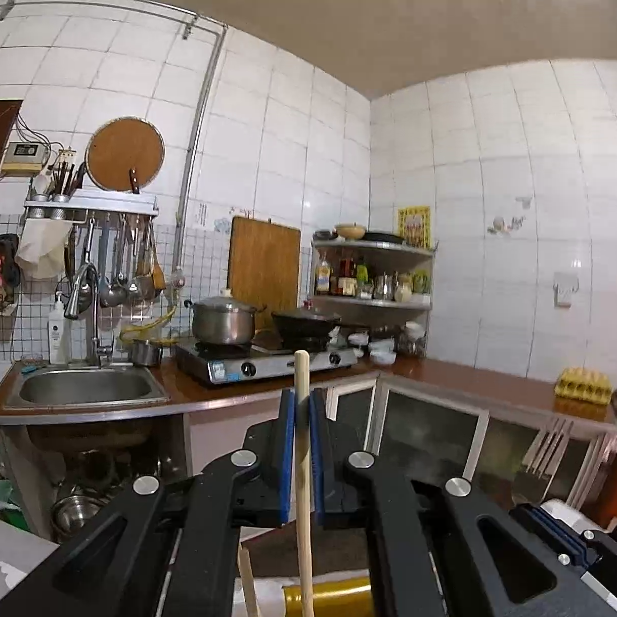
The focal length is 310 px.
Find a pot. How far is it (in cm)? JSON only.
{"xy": [302, 322], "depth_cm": 134.0}
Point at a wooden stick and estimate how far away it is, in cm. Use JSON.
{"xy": [302, 359], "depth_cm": 13.4}
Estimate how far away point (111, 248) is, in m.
1.089
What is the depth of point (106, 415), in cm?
67.4
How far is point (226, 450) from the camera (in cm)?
98.1
